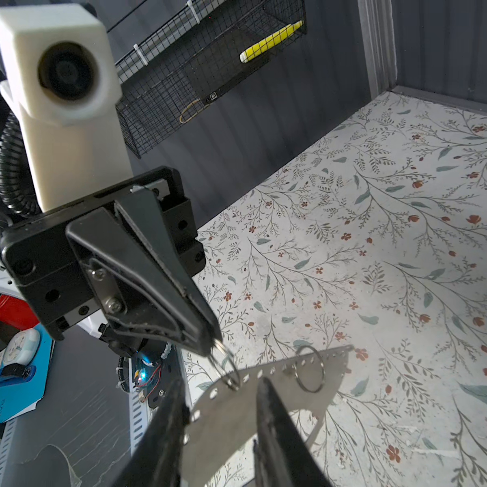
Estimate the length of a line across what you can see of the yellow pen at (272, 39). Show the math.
Physical size: about 12.3 cm
Opposite edges: (239, 59), (302, 22)
Apparent size = sqrt((302 - 239)^2 + (59 - 22)^2) = 73 px
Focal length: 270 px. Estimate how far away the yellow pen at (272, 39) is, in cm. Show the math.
Distance from the camera = focal length * physical size / apparent size = 270 * 12.3 / 73 = 45.5 cm
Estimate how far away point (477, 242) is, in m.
0.39
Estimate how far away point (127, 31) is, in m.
0.51
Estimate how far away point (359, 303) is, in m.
0.42
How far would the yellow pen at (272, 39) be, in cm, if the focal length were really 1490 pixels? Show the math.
Distance from the camera = focal length * physical size / apparent size = 1490 * 12.3 / 73 = 251.1 cm
